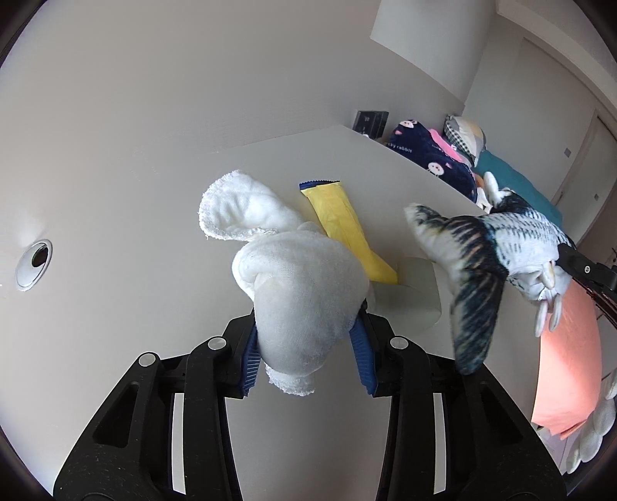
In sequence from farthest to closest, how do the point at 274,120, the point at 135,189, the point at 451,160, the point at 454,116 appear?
1. the point at 454,116
2. the point at 451,160
3. the point at 274,120
4. the point at 135,189

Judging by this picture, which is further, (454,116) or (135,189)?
(454,116)

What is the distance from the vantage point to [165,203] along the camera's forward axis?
208mm

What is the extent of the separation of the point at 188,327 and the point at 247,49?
0.31 m

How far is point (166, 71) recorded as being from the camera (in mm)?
163

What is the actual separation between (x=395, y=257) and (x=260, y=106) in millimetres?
273

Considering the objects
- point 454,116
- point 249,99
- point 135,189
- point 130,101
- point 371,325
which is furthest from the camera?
point 454,116

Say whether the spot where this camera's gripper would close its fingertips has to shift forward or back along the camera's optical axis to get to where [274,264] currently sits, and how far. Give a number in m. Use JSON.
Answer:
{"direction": "back", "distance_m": 0.037}

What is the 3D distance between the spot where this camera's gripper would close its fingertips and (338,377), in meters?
0.05

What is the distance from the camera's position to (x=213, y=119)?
10.07 inches

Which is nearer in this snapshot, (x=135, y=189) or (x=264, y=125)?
(x=135, y=189)

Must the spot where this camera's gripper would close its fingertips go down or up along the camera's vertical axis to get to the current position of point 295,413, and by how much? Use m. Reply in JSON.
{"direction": "down", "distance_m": 0.063}

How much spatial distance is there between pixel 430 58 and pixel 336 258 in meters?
0.97

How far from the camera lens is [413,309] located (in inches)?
5.76

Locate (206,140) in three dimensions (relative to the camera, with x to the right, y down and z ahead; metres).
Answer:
(-0.134, -0.137, 0.268)

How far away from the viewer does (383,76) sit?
18.02 inches

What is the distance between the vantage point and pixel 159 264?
162 mm

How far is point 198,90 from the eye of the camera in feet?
0.69

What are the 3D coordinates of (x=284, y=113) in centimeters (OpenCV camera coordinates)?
(-4.0, -21.2, 33.9)

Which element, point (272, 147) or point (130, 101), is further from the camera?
point (272, 147)

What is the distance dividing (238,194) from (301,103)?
0.31m

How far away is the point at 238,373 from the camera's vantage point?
67 millimetres

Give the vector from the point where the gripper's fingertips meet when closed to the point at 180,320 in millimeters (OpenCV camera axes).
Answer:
(-86, 15, 7)

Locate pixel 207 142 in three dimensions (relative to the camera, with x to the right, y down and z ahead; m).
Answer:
(-0.134, -0.135, 0.271)

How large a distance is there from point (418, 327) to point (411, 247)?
0.10 metres

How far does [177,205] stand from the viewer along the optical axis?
0.690 feet

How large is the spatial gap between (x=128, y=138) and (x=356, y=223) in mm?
256
